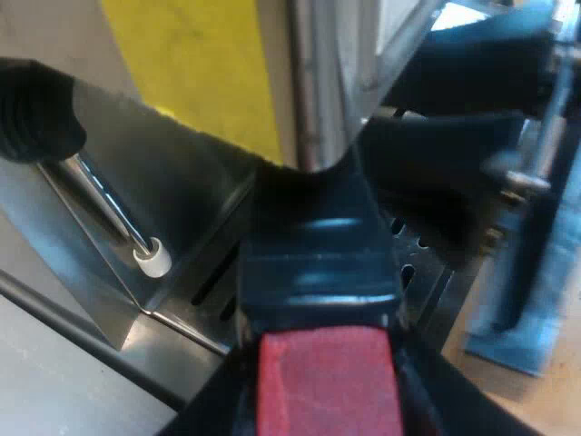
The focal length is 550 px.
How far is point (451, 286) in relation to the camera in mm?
255

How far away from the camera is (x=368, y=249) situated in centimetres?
8.8

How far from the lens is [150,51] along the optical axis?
0.075m

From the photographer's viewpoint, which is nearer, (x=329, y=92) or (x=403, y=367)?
(x=329, y=92)

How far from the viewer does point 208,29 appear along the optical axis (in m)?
0.065

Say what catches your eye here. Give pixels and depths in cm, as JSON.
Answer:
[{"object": "pale wooden tabletop", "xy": [554, 400], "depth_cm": 27.6}]

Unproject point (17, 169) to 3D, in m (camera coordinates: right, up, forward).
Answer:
(-0.087, 0.019, 0.172)

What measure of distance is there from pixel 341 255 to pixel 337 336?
0.042 ft

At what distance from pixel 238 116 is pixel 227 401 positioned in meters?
0.042

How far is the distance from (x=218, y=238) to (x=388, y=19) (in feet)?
0.694

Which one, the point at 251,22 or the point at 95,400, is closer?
the point at 251,22

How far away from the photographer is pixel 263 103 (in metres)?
0.070

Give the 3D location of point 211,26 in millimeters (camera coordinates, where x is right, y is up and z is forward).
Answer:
(-10, 24, 64)

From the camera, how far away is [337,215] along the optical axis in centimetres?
9.2

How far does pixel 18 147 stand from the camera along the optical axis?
0.507ft

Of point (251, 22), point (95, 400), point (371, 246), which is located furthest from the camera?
point (95, 400)

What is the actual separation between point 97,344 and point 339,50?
0.224 meters

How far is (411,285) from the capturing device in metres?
0.253
